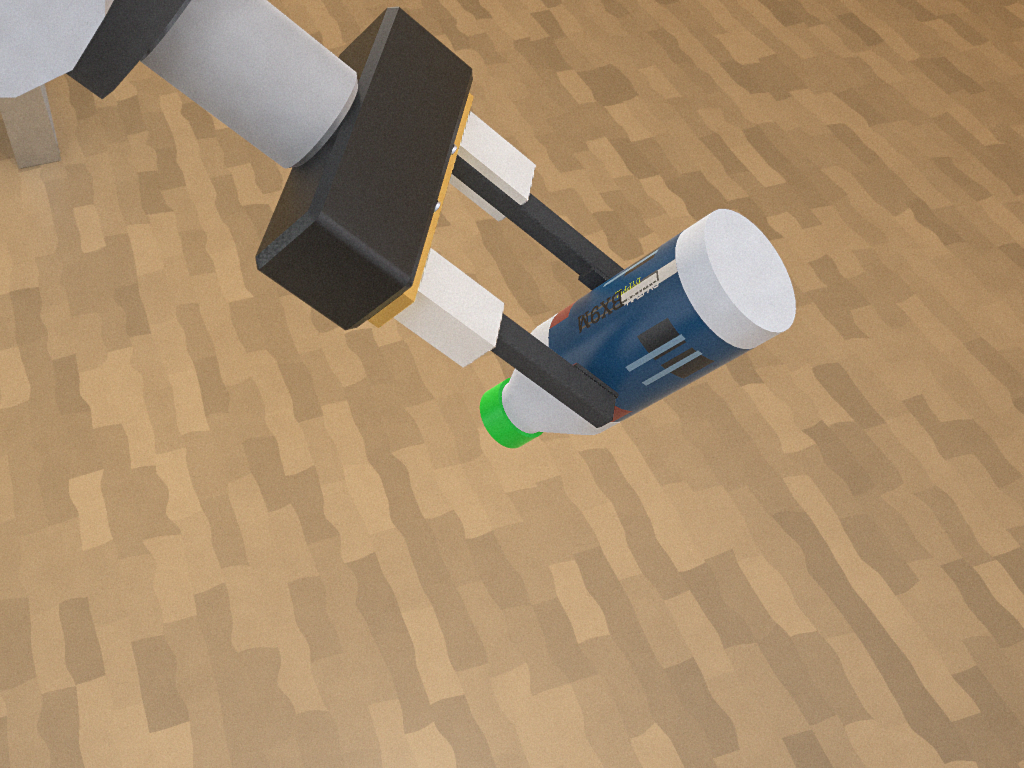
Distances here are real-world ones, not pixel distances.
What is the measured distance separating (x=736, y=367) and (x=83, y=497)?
1.099 metres

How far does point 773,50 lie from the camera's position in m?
3.022

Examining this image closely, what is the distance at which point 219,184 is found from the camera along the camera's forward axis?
2.643m

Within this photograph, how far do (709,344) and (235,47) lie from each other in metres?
0.207

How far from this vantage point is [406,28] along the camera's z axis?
20.19 inches

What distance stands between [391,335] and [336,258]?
1.867 metres

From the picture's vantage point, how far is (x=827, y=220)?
2.545m

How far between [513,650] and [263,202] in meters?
1.181

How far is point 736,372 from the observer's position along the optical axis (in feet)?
7.323

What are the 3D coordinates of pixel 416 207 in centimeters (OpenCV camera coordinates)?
(-3.5, -6.4, 47.0)

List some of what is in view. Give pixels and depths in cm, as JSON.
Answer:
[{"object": "bottle", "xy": [655, 327], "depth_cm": 50.7}]

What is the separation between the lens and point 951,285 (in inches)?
94.44

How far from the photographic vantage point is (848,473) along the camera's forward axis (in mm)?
2062

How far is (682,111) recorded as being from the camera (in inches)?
111.55

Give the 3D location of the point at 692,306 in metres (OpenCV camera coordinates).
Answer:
(0.069, -0.030, 0.496)

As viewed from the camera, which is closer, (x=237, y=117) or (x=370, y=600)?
(x=237, y=117)

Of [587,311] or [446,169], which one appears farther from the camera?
[587,311]

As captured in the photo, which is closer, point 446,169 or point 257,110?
point 257,110
